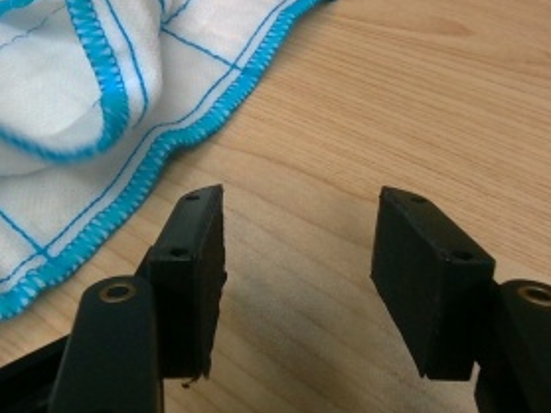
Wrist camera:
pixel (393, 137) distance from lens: 0.147 m.
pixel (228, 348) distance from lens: 0.109 m.
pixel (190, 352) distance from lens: 0.072 m.
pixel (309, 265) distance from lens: 0.122 m.
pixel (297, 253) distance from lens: 0.124 m.
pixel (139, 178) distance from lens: 0.133 m.
